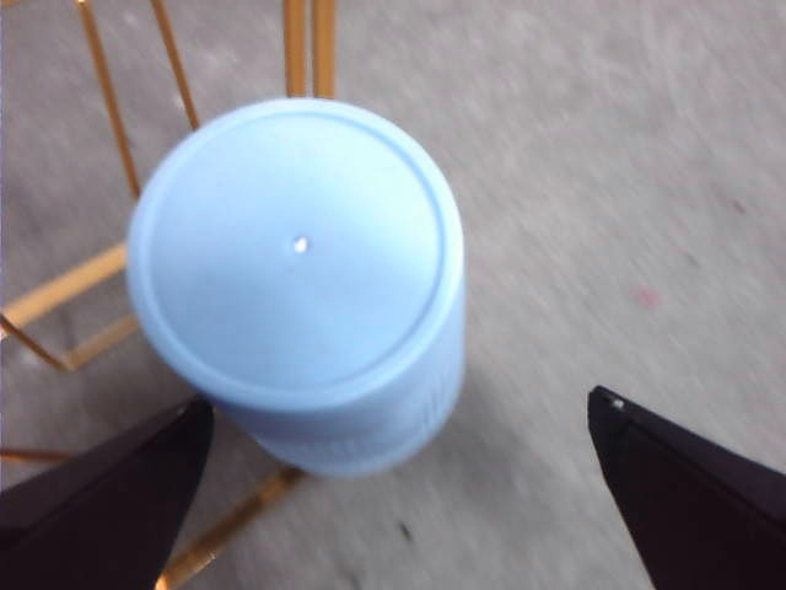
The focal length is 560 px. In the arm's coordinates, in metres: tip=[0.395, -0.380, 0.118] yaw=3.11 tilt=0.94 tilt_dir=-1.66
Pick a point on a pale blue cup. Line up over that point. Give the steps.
Pale blue cup: at (296, 245)
Spot straight below the gripper: (401, 408)
Offset right in the image: about -0.022 m
Offset up in the image: about 0.013 m
Image right, in the arm's axes = (cos(yaw), sin(yaw)) = (cos(3.11), sin(3.11)) = (-1.000, 0.032)
Image up, in the arm's axes = (-sin(yaw), cos(yaw)) = (-0.032, -1.000)
Move = offset right * image right + offset up * image up = -0.022 * (-1.000, 0.032) + 0.013 * (-0.032, -1.000) = (0.022, -0.014) m
Target = tip + move = (0.395, -0.380) + (0.022, -0.014) = (0.417, -0.394) m
Length of the move = sqrt(0.022^2 + (-0.014)^2) = 0.026 m
Lined up to begin with (within 0.02 m)? 0.026 >= 0.02, so no
